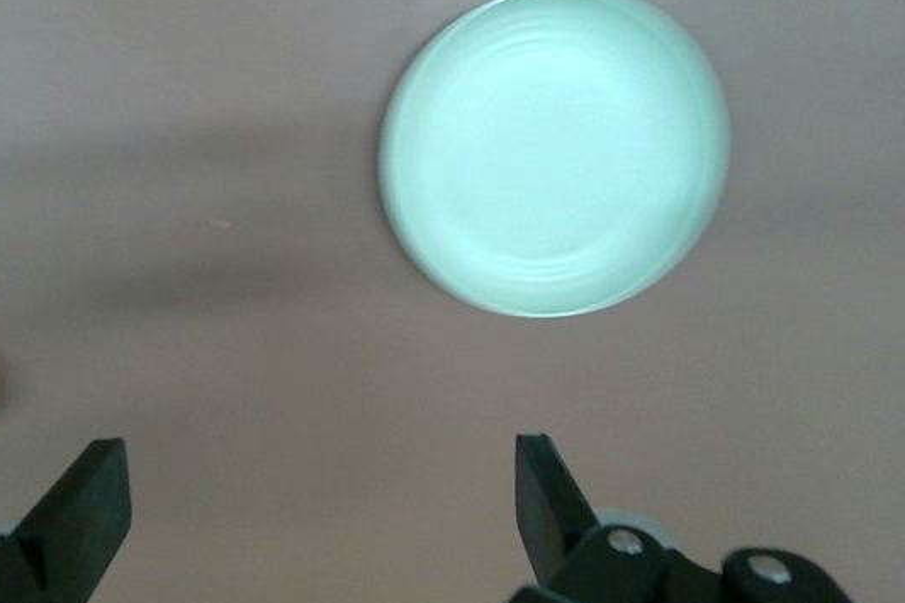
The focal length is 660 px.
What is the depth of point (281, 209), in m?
0.482
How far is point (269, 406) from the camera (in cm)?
51.4
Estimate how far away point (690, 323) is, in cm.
49.0
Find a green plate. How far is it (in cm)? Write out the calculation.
Pixel: (556, 135)
Edges: (381, 151), (727, 151)
Size in the image = 727 − 381 = 346 px
Real size ≈ 24.6 cm
Depth = focal length × real size ÷ size in the image = 660 × 24.6 ÷ 346 = 46.9 cm
